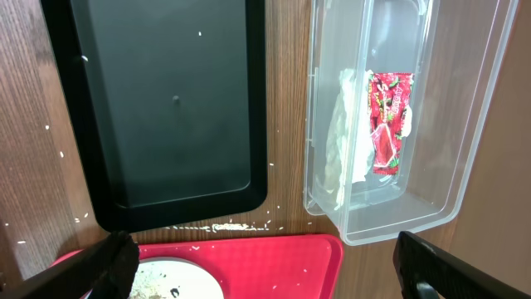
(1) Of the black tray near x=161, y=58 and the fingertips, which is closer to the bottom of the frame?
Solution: the fingertips
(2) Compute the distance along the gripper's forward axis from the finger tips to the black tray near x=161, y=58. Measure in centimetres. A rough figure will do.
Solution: 22 cm
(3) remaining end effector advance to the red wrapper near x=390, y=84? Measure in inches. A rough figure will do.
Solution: 11 in
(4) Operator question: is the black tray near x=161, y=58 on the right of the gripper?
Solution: no
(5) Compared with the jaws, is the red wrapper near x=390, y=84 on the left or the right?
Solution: right
